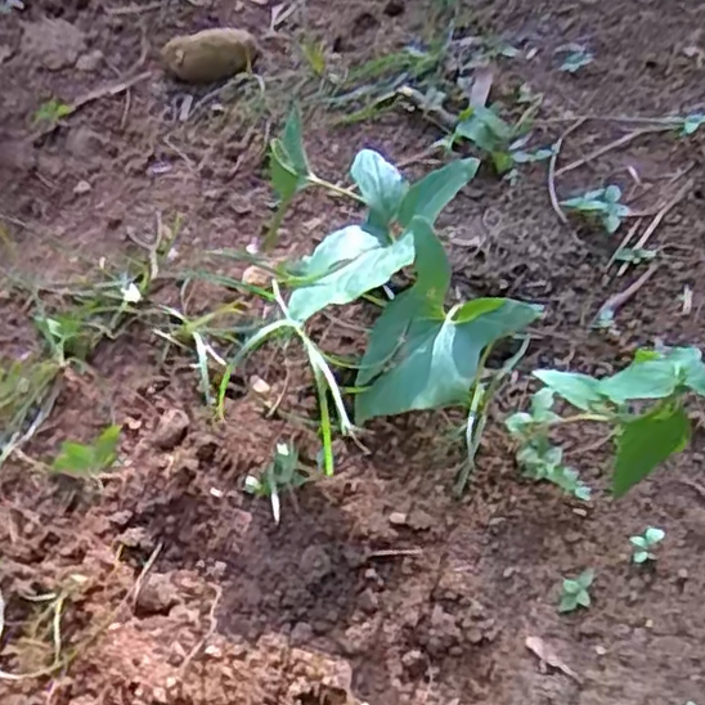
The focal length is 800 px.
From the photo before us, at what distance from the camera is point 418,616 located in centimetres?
36.6

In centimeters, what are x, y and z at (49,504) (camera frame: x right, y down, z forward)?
(-16.1, 8.1, 42.7)

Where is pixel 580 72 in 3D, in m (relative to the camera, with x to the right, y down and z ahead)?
(0.164, -0.201, 0.573)

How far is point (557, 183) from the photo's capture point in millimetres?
504

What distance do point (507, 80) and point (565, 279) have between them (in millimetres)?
189

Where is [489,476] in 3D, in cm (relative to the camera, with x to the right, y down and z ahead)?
(6.9, 6.2, 40.2)

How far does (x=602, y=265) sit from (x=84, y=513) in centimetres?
31.8

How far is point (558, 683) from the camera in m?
0.351

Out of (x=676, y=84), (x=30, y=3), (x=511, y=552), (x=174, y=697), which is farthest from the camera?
(x=30, y=3)

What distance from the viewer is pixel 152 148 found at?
1.859ft

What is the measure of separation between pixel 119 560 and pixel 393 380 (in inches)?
6.43

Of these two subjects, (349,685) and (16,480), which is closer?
(349,685)

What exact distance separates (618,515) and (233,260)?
27.2cm

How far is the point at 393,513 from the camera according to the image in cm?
39.2

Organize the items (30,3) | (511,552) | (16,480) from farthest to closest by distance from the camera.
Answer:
(30,3) > (16,480) > (511,552)

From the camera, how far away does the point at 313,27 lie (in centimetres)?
63.8

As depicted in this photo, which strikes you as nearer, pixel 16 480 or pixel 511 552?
pixel 511 552

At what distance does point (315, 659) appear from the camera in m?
0.352

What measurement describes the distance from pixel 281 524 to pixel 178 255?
0.679 feet

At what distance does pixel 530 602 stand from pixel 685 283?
206 mm

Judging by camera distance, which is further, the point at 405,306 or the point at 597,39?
the point at 597,39

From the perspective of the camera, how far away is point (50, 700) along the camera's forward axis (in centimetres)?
36.2

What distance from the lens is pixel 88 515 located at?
0.411 meters
